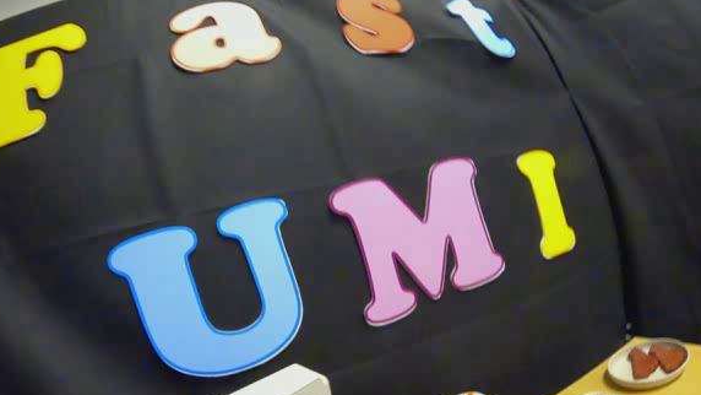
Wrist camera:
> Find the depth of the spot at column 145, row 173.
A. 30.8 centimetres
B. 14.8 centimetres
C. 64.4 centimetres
C
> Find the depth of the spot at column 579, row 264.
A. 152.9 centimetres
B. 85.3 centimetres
B
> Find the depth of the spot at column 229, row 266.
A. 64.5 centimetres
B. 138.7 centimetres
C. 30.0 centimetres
A
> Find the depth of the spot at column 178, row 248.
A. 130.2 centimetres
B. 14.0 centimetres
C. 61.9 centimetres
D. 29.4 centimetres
C
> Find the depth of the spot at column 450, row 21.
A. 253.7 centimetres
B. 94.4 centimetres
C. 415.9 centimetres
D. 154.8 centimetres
B
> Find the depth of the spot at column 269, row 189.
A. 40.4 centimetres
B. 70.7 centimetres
B
